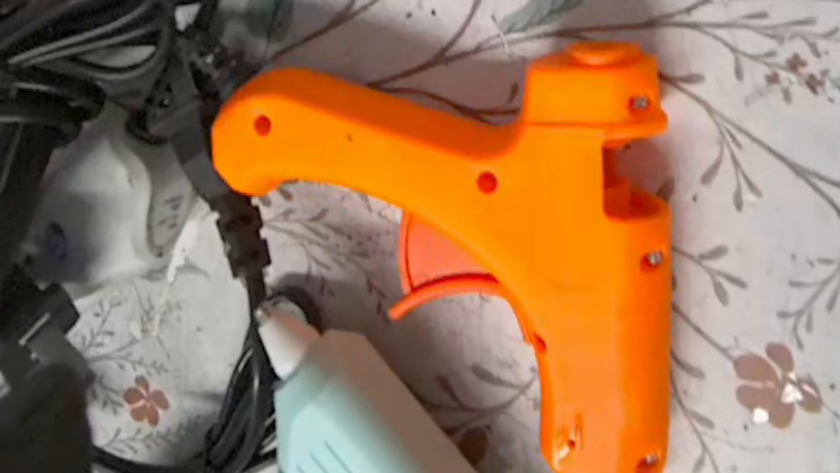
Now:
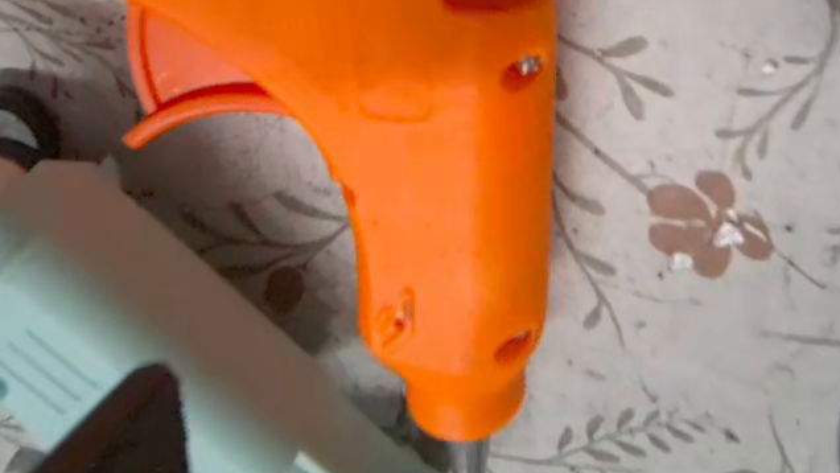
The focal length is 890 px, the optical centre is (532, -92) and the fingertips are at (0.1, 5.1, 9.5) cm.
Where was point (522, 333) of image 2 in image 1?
[652, 458]
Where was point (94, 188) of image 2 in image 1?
[364, 349]
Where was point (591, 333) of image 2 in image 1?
out of view
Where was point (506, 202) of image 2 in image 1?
[642, 351]
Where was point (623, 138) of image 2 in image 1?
[715, 319]
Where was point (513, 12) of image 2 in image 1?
[646, 220]
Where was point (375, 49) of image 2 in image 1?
[563, 243]
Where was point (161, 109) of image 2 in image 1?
[414, 290]
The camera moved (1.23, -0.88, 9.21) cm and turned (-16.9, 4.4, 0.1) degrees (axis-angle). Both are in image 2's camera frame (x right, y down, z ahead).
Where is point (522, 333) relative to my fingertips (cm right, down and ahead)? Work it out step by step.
Same point in image 1: (652, 458)
Lens distortion: small, but non-square pixels can throw off triangulation
Estimated depth: about 13.6 cm
Right of the camera: about -0.1 cm
Down from the camera: about 6.1 cm
Offset = (right, down, depth) - fingertips = (-0.1, 6.1, 13.6) - (0.1, 5.1, 9.5) = (-0.2, 1.0, 4.1) cm
Would closing now pinch that exact spot? no
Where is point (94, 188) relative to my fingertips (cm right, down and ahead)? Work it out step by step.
Same point in image 1: (364, 349)
Lens distortion: small
With the camera's turn undone = (364, 349) rotated by (16.9, -4.4, -0.1) degrees = (311, 61)
Parallax in x = 311 - 94 = 217 px
Pixels from centre = 311 - 532 = -221 px
Depth = (focal length * move right - pixels from centre * move ahead) / parallax = (890 * 1.23 - (-221) * 9.21) / 217 = (1094.7 - (-2035.41)) / 217 = 3130.11 / 217 = 14.4 cm
Right of the camera: about -7.1 cm
Down from the camera: about 4.2 cm
Offset = (right, down, depth) - fingertips = (-7.1, 4.2, 14.4) - (0.1, 5.1, 9.5) = (-7.2, -0.9, 4.9) cm
Would closing now pinch that exact spot? no
